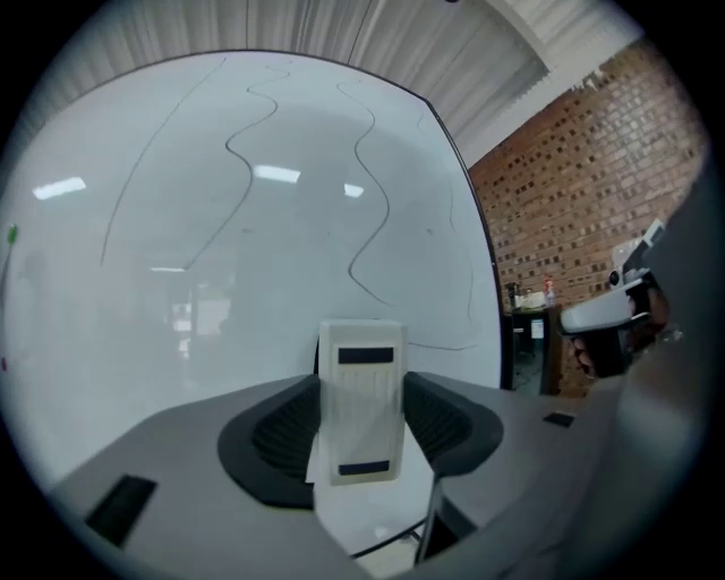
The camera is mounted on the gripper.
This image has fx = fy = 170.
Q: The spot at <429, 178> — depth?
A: 0.216 meters
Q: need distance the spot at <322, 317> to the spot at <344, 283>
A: 0.032 meters
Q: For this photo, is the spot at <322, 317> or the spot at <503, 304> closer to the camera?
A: the spot at <322, 317>
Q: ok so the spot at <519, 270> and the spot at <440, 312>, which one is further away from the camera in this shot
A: the spot at <519, 270>
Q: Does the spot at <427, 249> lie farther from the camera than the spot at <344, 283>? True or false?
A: true
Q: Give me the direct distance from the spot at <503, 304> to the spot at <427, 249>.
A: 0.201 meters
